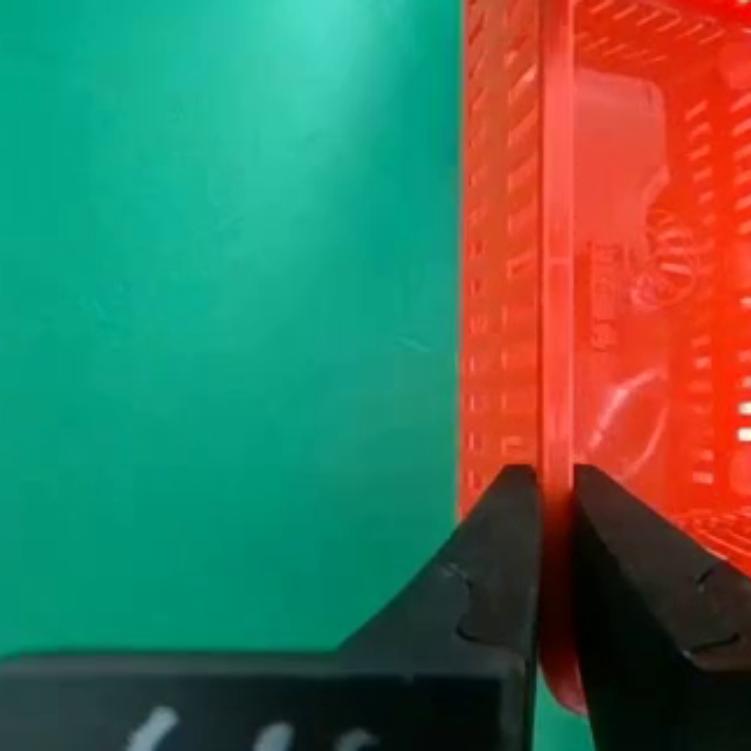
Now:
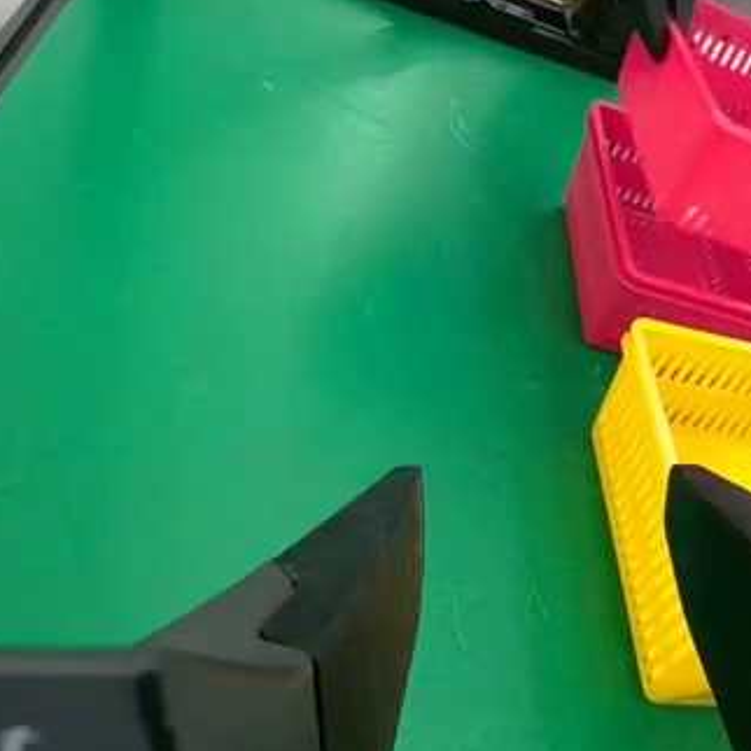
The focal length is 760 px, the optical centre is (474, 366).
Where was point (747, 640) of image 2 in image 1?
on the gripper
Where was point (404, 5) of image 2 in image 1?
out of view
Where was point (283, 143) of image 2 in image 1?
out of view
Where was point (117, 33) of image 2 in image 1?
out of view
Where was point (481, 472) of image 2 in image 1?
[411, 346]
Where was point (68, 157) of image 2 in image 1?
out of view
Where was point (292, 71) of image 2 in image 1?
out of view
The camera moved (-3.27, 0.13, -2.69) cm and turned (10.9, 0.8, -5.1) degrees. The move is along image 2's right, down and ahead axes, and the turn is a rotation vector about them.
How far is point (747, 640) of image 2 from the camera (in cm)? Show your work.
In image 1: it moves with the camera, so can't triangulate
Estimated depth ≈ 8.1 cm
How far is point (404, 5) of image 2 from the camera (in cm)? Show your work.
In image 1: out of view, so can't triangulate
Estimated depth ≈ 54.7 cm
